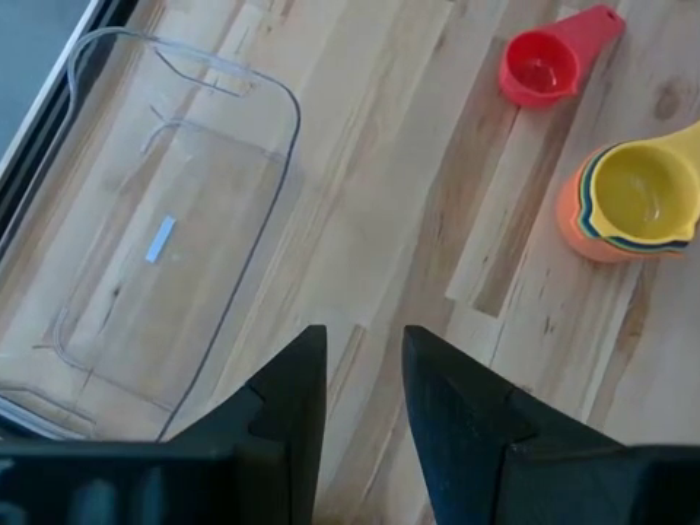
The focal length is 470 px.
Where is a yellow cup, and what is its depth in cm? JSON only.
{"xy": [642, 187], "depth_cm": 33.4}
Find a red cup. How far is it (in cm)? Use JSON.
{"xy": [551, 53], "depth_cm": 38.6}
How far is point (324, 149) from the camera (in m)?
0.41
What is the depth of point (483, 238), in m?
0.38
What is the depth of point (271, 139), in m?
0.41
